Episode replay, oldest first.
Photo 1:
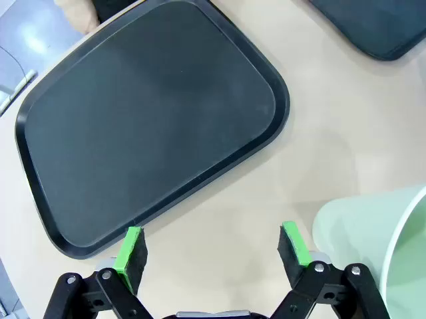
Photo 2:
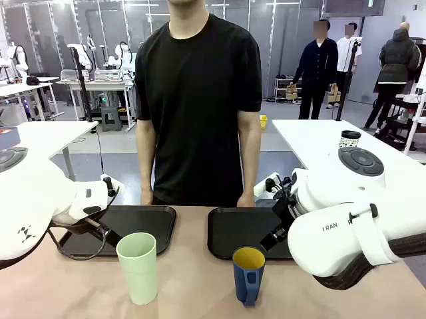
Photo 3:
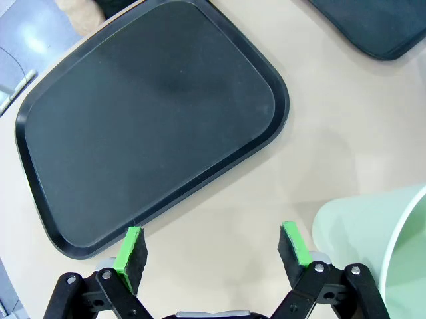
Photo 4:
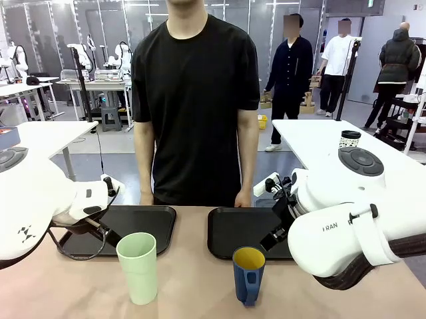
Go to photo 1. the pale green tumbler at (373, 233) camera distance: 4.2 in
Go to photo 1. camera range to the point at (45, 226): 10.0 in
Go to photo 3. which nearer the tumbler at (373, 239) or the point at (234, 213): The tumbler at (373, 239)
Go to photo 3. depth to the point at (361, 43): 10.0 in
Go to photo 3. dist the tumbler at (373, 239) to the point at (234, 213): 6.3 in
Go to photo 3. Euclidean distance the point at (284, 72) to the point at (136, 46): 7.6 in
